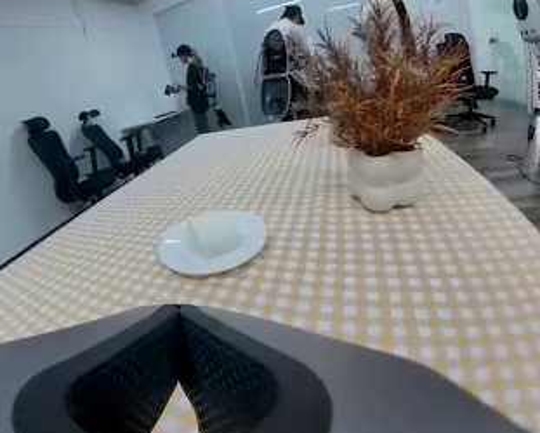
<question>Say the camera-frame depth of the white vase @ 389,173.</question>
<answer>35.0 centimetres</answer>
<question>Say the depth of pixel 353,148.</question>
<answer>39.0 centimetres</answer>
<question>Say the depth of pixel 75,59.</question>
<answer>197.8 centimetres</answer>
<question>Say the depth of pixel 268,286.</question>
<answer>30.0 centimetres</answer>
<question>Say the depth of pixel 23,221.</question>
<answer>166.6 centimetres</answer>
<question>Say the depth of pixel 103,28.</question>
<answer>227.0 centimetres</answer>
